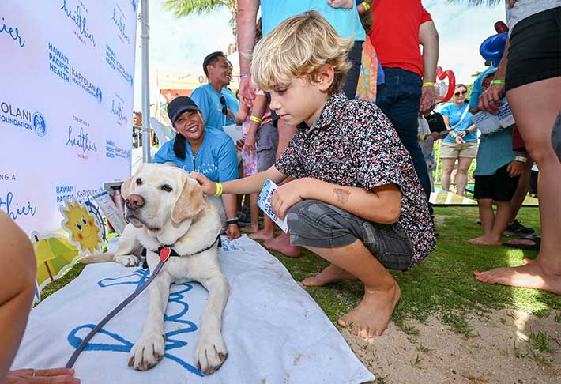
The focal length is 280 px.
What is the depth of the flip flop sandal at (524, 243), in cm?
253.5
